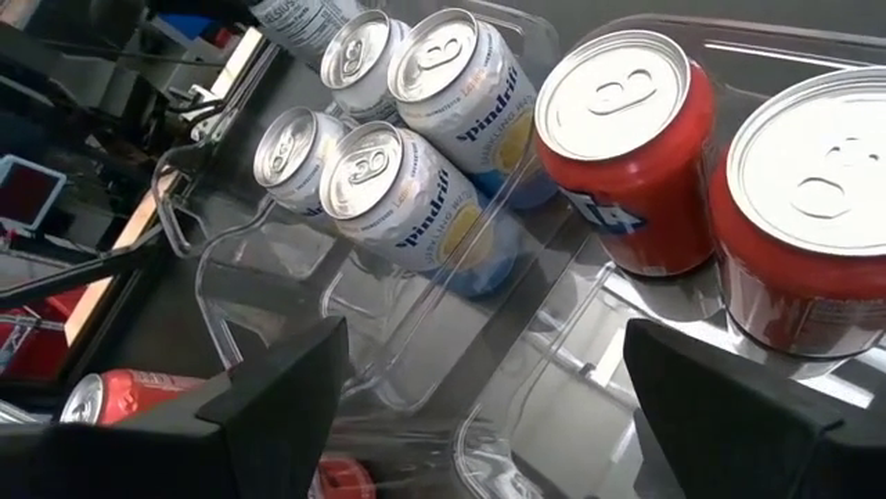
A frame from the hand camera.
Which way in the onboard image, up or down, gets the tool pointing at the red can at (798, 198)? Answer: Up.
How far in front of the end effector tip, along its axis, is the red can at (798, 198)? Answer in metres. Answer: Around 0.021m.
left or right of the gripper, the red can at (798, 198)? Answer: Right.
